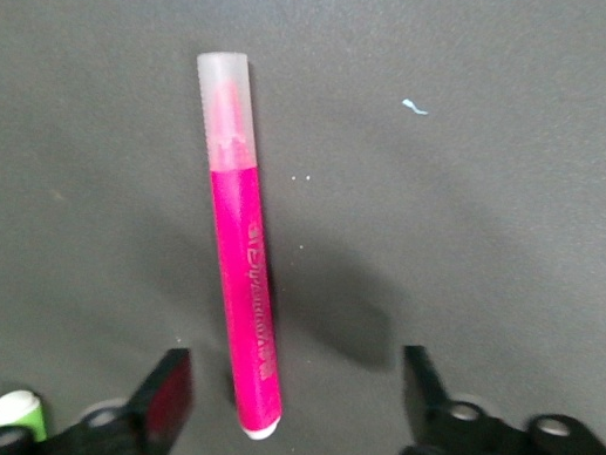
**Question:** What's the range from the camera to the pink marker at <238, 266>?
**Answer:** 0.151 m

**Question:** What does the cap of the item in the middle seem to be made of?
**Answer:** Translucent plastic

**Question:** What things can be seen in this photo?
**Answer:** A pink marker, part of a green and white object, a small light-blue scrap, a few white specks and two dark gripper fingers on a grey surface.

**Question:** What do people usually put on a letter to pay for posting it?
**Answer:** A postage stamp

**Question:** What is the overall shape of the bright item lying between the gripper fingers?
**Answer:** Long, thin cylinder

